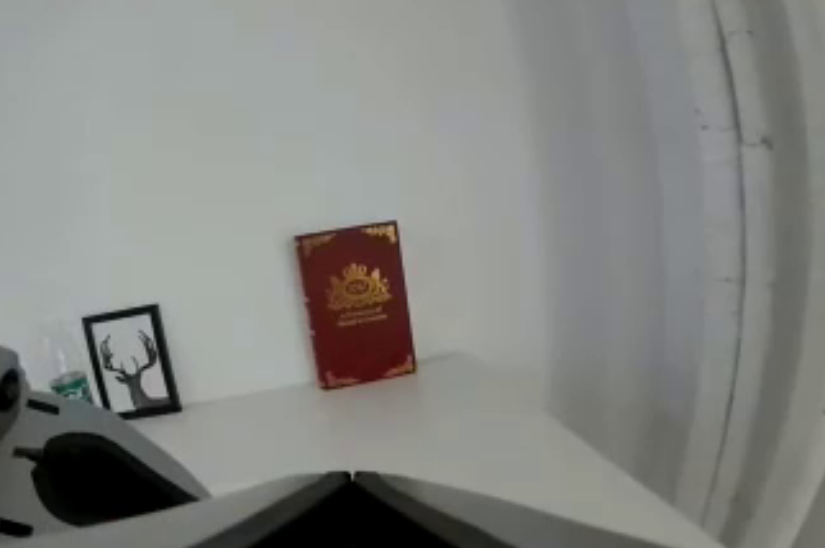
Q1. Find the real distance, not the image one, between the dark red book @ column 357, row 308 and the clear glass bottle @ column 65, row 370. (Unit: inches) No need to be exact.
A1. Around 20 inches

